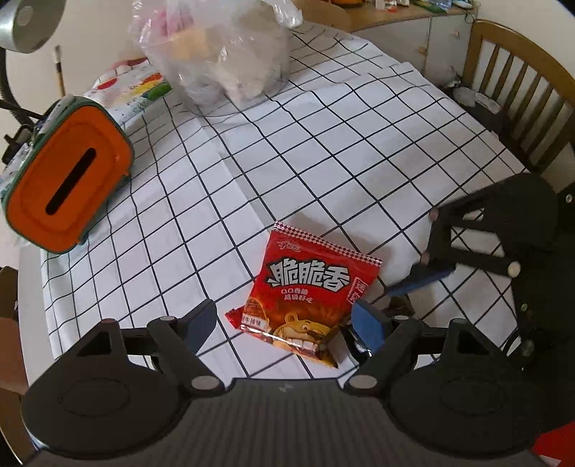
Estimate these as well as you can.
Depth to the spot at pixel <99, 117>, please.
Seen from the camera, the spot at pixel <99, 117> lies at a depth of 0.244 metres.
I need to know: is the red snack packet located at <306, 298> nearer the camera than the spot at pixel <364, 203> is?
Yep
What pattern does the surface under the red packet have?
It has a white grid pattern with dark lines.
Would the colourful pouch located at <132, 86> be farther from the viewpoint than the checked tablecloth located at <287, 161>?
Yep
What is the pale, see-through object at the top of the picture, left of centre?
It is a clear plastic bag with things inside it.
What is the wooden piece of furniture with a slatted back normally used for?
It is normally used for sitting on.
